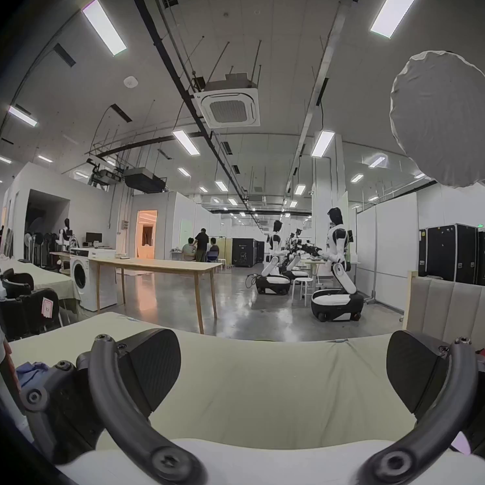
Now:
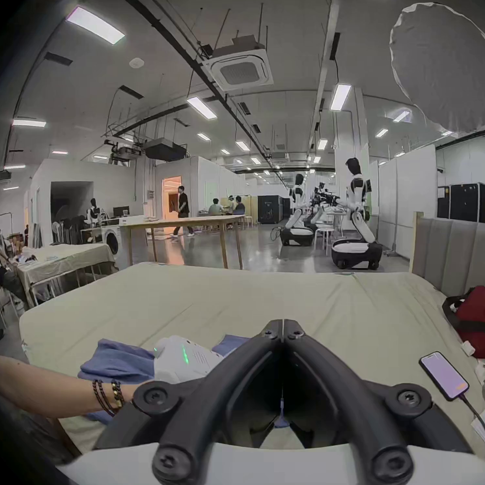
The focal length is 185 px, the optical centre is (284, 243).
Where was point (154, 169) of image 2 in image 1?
[131, 198]
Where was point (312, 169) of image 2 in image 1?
[287, 213]
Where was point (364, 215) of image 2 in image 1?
[345, 266]
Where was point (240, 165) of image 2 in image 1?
[216, 205]
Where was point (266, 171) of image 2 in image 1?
[242, 213]
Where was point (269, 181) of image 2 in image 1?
[244, 222]
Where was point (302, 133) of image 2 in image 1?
[281, 177]
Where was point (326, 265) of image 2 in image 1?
[306, 317]
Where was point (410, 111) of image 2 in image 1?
[386, 157]
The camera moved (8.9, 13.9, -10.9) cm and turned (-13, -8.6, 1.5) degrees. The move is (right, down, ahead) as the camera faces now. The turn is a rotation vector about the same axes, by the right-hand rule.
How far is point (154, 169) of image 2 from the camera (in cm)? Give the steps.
Same point in image 1: (131, 198)
Lens distortion: too large to triangulate
Depth by eye ≈ 638.0 cm
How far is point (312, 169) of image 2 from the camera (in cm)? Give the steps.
Same point in image 1: (287, 213)
Lens distortion: small
Corrected for the turn = (287, 213) rotated by (13, 8.6, -1.5) degrees = (315, 166)
Parallax in x = 315 − 312 = 3 px, too small to triangulate
Depth by eye ≈ 798.5 cm
